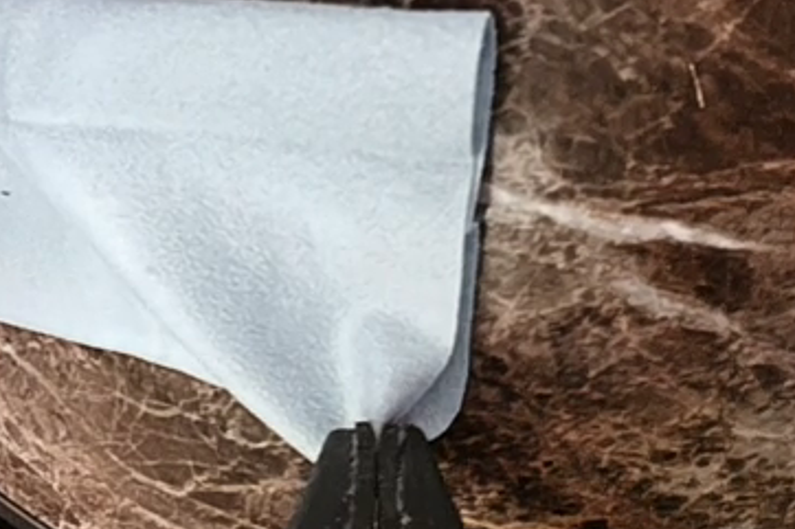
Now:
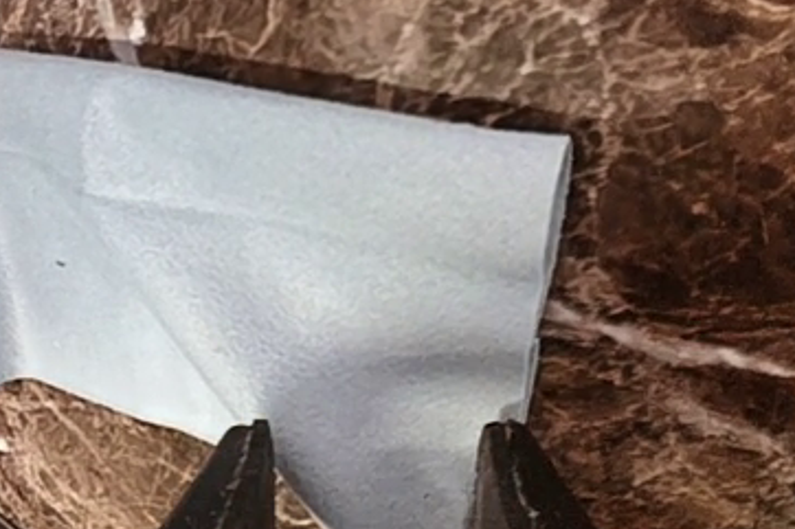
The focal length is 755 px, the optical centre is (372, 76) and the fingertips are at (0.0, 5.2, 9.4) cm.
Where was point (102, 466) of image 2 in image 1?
[62, 407]
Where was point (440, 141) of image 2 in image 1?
[357, 26]
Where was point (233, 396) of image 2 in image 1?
[170, 316]
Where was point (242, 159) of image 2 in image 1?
[161, 66]
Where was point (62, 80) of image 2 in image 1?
out of view
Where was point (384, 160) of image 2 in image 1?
[302, 51]
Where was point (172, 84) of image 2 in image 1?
out of view
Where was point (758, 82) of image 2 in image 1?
out of view
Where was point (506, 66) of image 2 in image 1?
out of view
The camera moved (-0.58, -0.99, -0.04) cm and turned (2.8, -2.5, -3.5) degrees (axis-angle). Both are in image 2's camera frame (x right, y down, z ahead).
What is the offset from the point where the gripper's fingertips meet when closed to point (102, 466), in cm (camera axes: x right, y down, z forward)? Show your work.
In image 1: (62, 407)
Lens distortion: too large to triangulate
Depth ≈ 13.3 cm
Right of the camera ≈ -5.5 cm
Down from the camera ≈ 8.0 cm
Offset = (right, down, depth) - fingertips = (-5.5, 8.0, 13.3) - (0.0, 5.2, 9.4) = (-5.5, 2.8, 3.9) cm
Would closing now pinch that exact spot? no
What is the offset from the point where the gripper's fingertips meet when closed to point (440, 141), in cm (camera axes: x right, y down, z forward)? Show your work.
In image 1: (357, 26)
Lens distortion: small
With the camera's turn undone = (357, 26) rotated by (-2.8, 2.5, 3.5) degrees = (392, 63)
Disparity in y = 63 - 141 = -78 px
Pixels from centre = 63 - 76 = -13 px
Depth = (focal length × move down - pixels from centre × move ahead) / disparity = (755 × (-0.99) - (-13) × (-0.04)) / (-78) = (-747.45 - 0.52) / (-78) = -747.97 / (-78) = 9.6 cm
Right of the camera = (x - centre x) × depth / focal length = (440 - 372) × 9.6 / 755 = 0.9 cm
Down from the camera = (y - centre y) × depth / focal length = (141 - 76) × 9.6 / 755 = 0.8 cm
Offset = (right, down, depth) - fingertips = (0.9, 0.8, 9.6) - (0.0, 5.2, 9.4) = (0.9, -4.4, 0.2) cm
Would closing now pinch that exact spot? no
